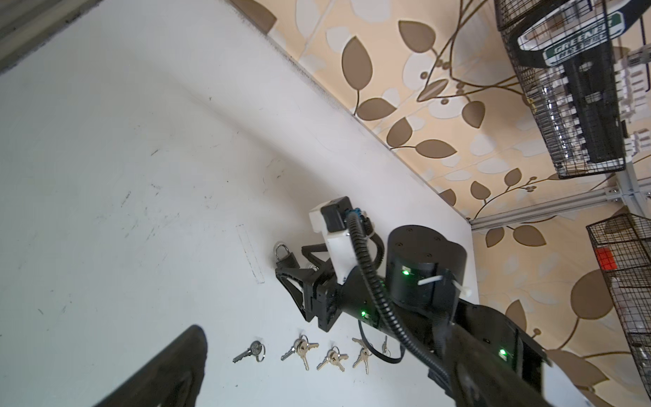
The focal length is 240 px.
Give me the depth of the spot at pixel (x=594, y=44). Round it. Write numbers in words.
twelve inches
What's the z-distance of the spot at pixel (x=499, y=302) from the camera? Round it. Write numbers in words.
thirty-two inches
How far off is the spot at pixel (x=422, y=318) from whoever took this picture? Round it. Write numbers in words.
nine inches
How much is the distance from the spot at pixel (x=422, y=318) to the spot at pixel (x=341, y=349)? Round it. Write numbers in words.
nine inches
Checking: how far is the spot at pixel (x=209, y=155) from my camera right now? Round it. Write numbers in words.
fourteen inches
How far is the spot at pixel (x=518, y=353) located from the spot at pixel (x=573, y=151)? Round it. Write numbers in words.
sixteen inches
Could you check which is nearer to the camera, the spot at pixel (x=341, y=349) or the spot at pixel (x=518, y=353)?
the spot at pixel (x=518, y=353)
Judging from the image, how far is the spot at pixel (x=209, y=155) from the spot at pixel (x=594, y=44)? Round it. Write numbers in words.
twenty-two inches
